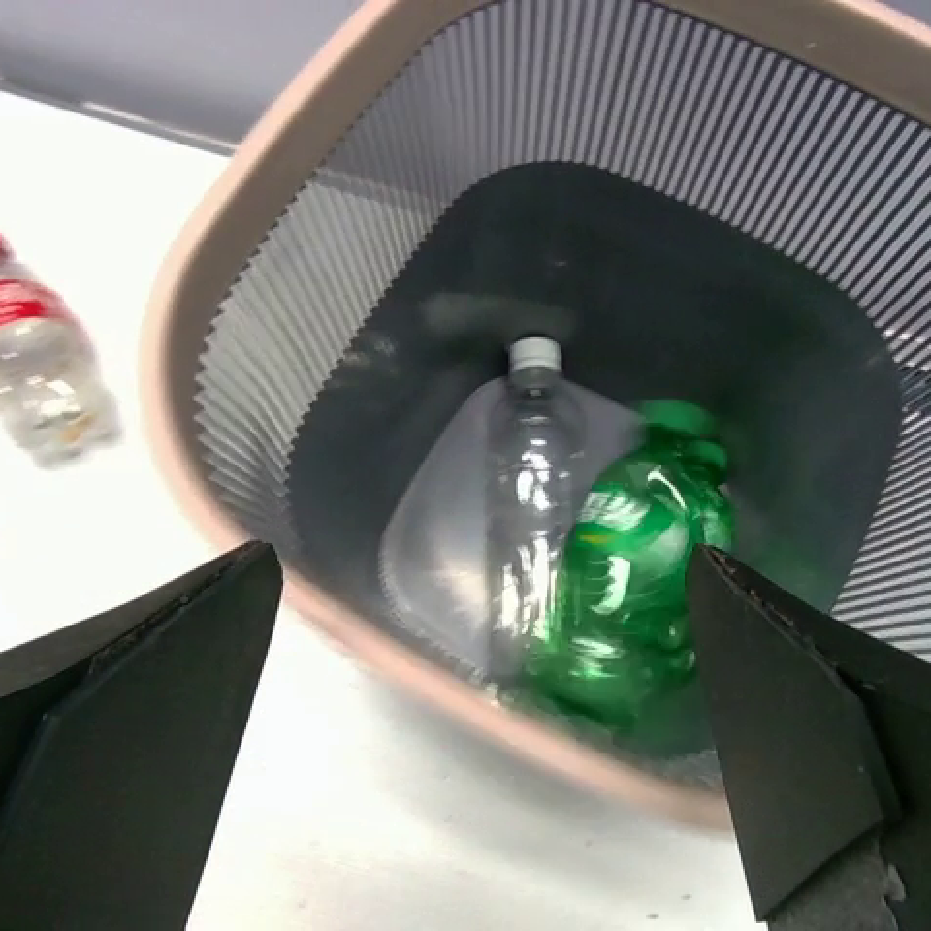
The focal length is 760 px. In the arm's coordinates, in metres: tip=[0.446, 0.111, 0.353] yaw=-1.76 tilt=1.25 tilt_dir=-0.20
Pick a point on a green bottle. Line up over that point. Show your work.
Green bottle: pixel (611, 648)
Going straight down, the gripper lands at: (484, 697)
Offset right in the image ≈ 0.066 m
Offset up in the image ≈ 0.020 m
Image right, in the arm's axes = (cos(yaw), sin(yaw)) = (cos(-1.76), sin(-1.76)) = (-0.188, -0.982)
Image up, in the arm's axes = (-sin(yaw), cos(yaw)) = (0.982, -0.188)
Move = offset right * image right + offset up * image up = 0.066 * (-0.188, -0.982) + 0.020 * (0.982, -0.188) = (0.007, -0.069) m
New position = tip + move = (0.446, 0.111) + (0.007, -0.069) = (0.453, 0.042) m
Distance to move = sqrt(0.007^2 + (-0.069)^2) = 0.069 m
Already lined up (within 0.02 m)? 0.069 >= 0.02, so no
